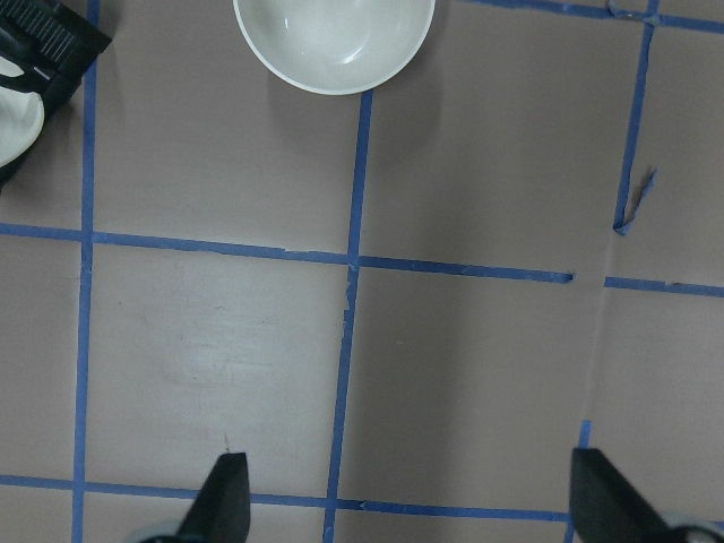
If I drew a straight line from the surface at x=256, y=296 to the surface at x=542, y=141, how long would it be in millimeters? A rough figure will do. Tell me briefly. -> Roughly 297 millimeters.
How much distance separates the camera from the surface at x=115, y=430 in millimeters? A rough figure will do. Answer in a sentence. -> That's 494 millimeters.
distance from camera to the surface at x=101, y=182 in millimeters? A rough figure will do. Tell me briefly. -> 465 millimeters from the camera.
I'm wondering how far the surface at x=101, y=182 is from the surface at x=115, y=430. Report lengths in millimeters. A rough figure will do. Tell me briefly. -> Somewhere around 230 millimeters.
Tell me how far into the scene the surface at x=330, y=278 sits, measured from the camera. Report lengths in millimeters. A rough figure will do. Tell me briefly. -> Maybe 484 millimeters.
